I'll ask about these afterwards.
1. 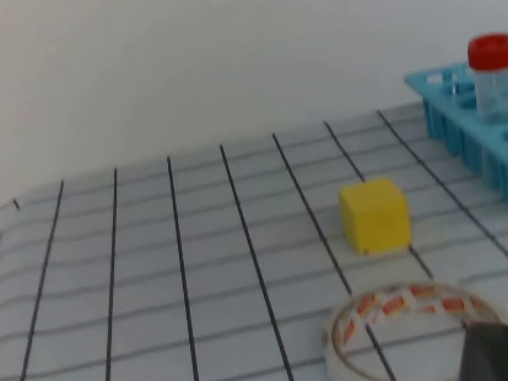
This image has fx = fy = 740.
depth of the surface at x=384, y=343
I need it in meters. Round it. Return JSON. {"value_m": 0.42}
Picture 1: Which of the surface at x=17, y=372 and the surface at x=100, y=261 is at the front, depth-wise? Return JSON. {"value": "surface at x=17, y=372"}
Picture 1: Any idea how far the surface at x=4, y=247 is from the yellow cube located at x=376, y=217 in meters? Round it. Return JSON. {"value_m": 0.31}
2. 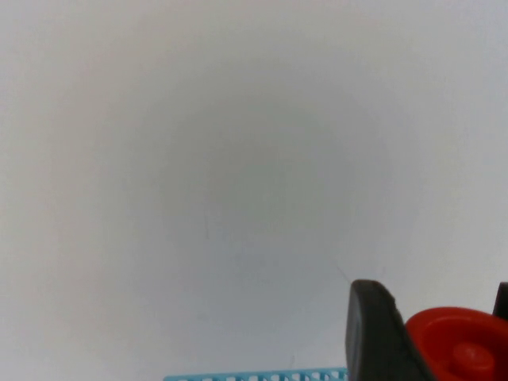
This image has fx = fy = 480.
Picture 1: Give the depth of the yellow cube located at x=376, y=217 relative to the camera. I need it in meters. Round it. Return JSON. {"value_m": 0.49}
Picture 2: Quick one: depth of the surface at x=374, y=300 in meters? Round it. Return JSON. {"value_m": 0.10}
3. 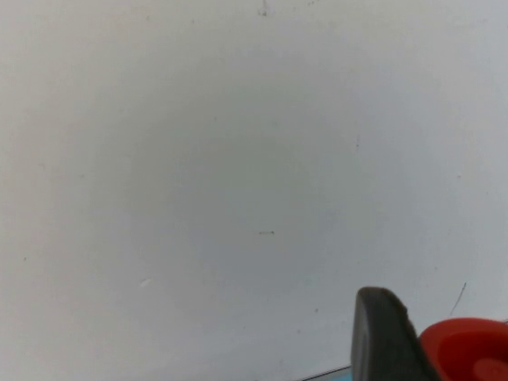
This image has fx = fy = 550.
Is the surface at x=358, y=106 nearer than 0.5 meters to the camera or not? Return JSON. {"value": true}
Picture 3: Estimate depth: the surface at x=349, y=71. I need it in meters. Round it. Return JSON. {"value_m": 0.29}
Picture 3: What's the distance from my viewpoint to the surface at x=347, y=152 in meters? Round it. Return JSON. {"value_m": 0.30}
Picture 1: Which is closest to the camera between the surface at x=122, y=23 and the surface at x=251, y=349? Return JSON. {"value": "surface at x=251, y=349"}
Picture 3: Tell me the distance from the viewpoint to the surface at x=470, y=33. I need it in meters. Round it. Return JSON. {"value_m": 0.31}
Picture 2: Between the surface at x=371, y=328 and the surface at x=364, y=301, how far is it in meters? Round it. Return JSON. {"value_m": 0.01}
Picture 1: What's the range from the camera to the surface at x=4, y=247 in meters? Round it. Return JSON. {"value_m": 0.60}
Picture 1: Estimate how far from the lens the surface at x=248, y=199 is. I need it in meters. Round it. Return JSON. {"value_m": 0.61}
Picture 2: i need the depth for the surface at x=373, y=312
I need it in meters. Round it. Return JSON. {"value_m": 0.10}
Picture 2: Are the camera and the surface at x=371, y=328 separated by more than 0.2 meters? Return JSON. {"value": false}
